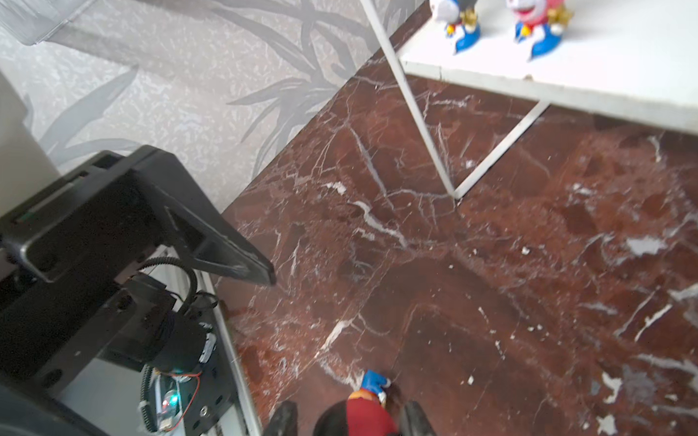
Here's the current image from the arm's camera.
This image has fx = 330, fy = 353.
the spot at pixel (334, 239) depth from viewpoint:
0.43 m
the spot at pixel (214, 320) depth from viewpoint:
0.46 m
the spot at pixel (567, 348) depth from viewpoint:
0.24 m
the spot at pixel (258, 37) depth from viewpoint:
0.62 m
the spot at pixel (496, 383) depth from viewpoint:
0.25 m
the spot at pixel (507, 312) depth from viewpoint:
0.27 m
